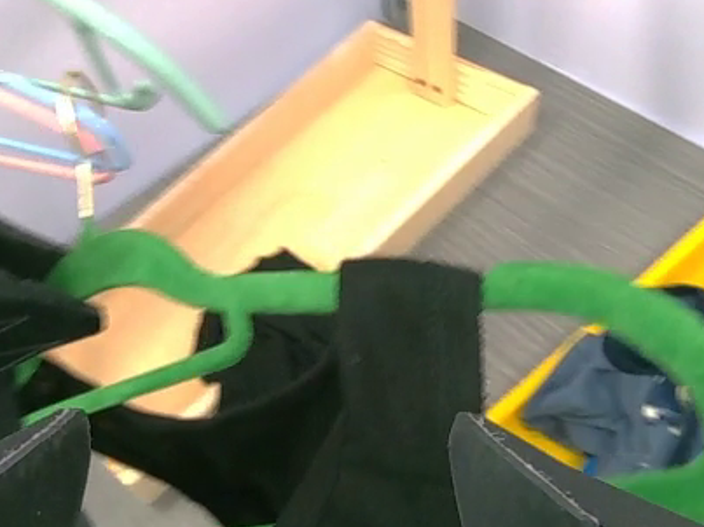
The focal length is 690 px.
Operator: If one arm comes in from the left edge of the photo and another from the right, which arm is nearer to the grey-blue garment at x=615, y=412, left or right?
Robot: right
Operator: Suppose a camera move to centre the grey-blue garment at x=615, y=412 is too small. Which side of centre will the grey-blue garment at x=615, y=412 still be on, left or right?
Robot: right
